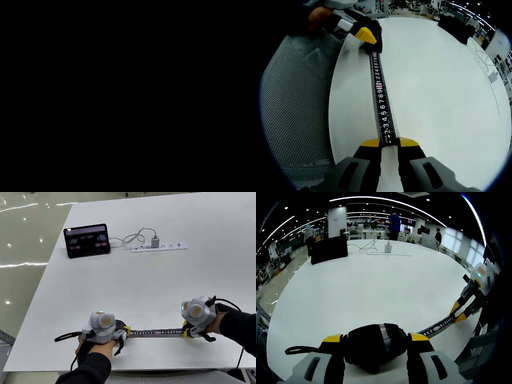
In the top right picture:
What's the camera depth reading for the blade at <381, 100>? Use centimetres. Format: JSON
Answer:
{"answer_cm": 14.1}
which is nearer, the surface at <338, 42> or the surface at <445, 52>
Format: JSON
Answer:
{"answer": "surface at <445, 52>"}
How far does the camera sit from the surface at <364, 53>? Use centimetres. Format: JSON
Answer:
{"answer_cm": 20.7}
